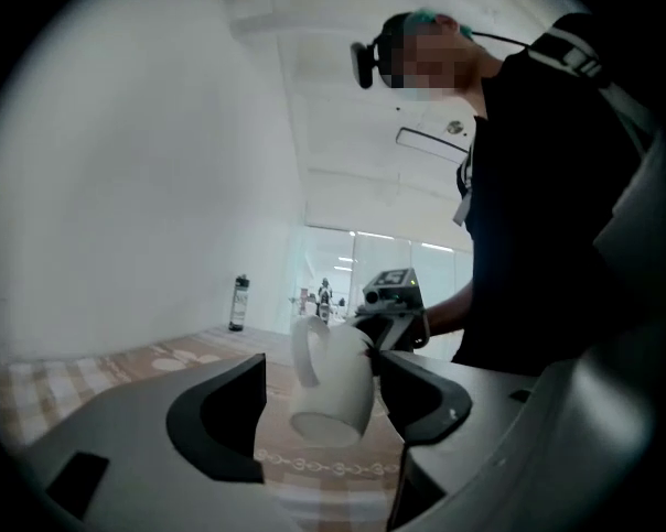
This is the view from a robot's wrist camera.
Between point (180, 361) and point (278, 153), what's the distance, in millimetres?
Roughly 1451 millimetres
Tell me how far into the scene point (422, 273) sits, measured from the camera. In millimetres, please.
Roughly 3154 millimetres
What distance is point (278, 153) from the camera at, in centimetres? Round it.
Roughly 116 centimetres
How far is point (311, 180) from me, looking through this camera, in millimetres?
Roughly 2695 millimetres
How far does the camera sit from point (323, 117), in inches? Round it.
Roughly 67 inches
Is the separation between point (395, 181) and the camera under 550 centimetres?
Yes
